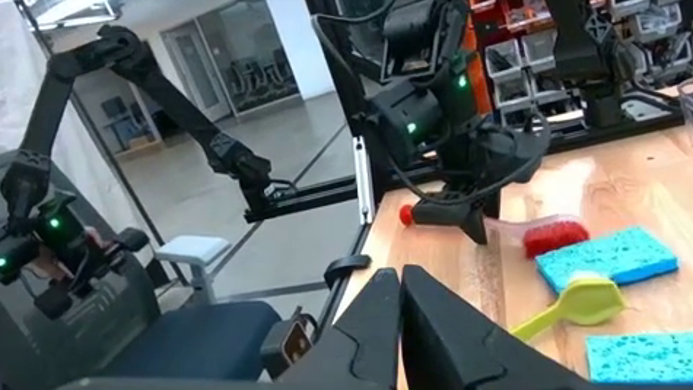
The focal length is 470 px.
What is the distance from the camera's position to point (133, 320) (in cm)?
126.0

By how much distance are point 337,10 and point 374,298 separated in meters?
0.70

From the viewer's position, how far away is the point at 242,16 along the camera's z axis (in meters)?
5.12

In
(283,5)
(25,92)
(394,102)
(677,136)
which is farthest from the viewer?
(283,5)

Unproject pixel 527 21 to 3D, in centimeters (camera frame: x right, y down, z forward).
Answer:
(82.2, -78.8, 214.0)

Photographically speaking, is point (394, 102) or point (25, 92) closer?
point (394, 102)

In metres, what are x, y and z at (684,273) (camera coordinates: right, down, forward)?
(0.291, 0.068, 0.399)

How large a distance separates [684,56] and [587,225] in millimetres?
1932

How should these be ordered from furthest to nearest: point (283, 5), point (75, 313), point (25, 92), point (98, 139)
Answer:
1. point (283, 5)
2. point (98, 139)
3. point (25, 92)
4. point (75, 313)

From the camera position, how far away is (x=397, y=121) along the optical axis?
438 millimetres

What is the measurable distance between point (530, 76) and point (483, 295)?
6.234 ft

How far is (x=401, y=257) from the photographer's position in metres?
0.59

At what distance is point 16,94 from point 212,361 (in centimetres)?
186.7

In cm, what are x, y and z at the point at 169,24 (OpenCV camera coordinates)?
(-189.9, -183.6, 508.2)

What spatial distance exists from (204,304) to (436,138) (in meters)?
1.00

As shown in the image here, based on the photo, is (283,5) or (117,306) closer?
(117,306)

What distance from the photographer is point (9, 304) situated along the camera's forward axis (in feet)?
3.37

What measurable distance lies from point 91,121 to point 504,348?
2.85 metres

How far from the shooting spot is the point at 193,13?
16.644ft

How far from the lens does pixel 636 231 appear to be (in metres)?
0.45

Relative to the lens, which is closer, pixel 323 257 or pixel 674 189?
pixel 674 189

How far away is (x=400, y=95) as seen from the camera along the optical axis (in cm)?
45.2

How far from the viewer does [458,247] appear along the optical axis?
56.6cm
